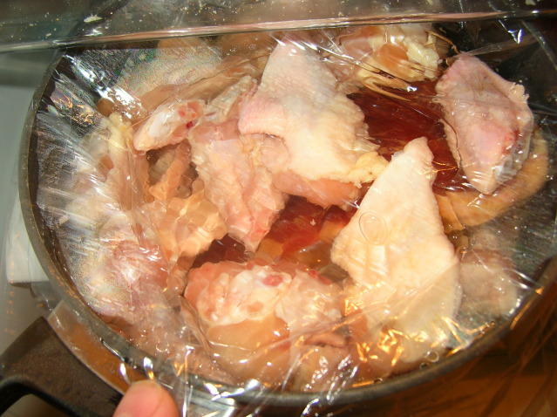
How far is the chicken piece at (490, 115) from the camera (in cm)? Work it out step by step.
Edges: (464, 53), (501, 184)
Actual size ≈ 7.1 cm
Size in the image = √((501 - 464)² + (184 - 53)²) = 136 px
Focal length ≈ 580 px
Depth = focal length × actual size / size in the image = 580 × 7.1 / 136 = 30.3 cm
